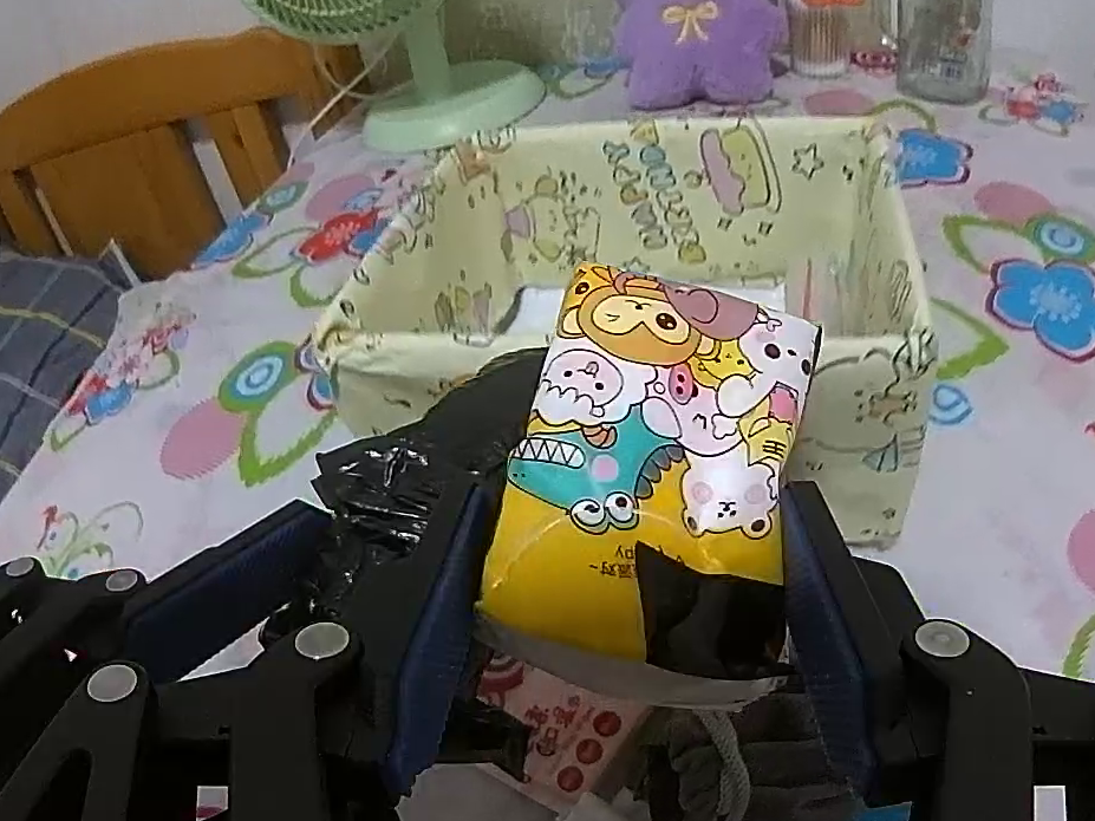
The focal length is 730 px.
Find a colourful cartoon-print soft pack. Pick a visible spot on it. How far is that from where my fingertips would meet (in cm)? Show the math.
Where the fingertips would meet: pixel (635, 516), depth ~ 12.9 cm
Colourful cartoon-print soft pack: pixel (671, 393), depth ~ 12.2 cm
Ahead = object depth - fingertip depth = 12.2 - 12.9 = -0.7 cm
Right of the fingertips ~ 0.6 cm
Down from the fingertips ~ -2.3 cm
Straight-line distance = sqrt(ahead**2 + right**2 + down**2) = sqrt((-0.7)**2 + 0.6**2 + (-2.3)**2) = 2.5 cm
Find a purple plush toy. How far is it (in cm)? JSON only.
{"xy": [697, 31], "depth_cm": 54.2}
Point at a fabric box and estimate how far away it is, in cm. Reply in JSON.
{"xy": [743, 202], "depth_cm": 32.5}
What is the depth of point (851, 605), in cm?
8.4
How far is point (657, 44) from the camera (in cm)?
55.4
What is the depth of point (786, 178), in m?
0.32
